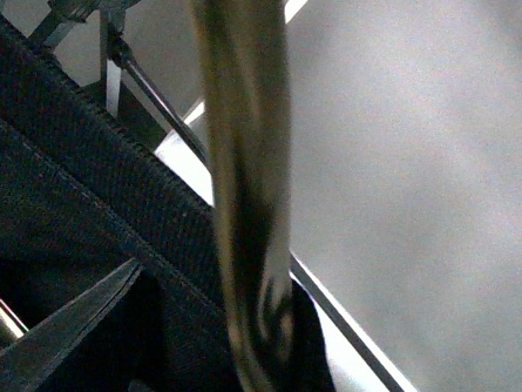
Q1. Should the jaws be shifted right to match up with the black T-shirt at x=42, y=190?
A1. no

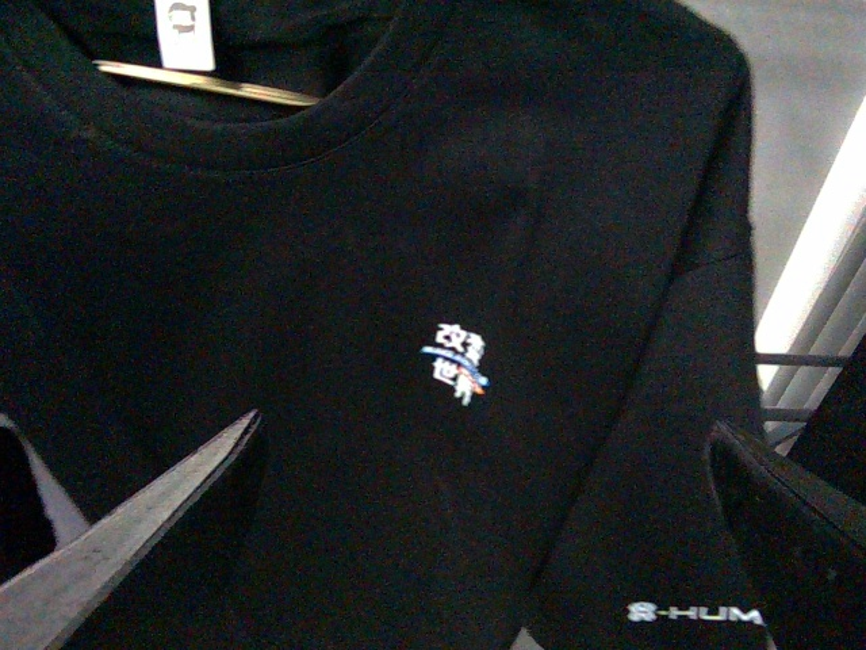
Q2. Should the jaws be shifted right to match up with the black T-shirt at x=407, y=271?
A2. no

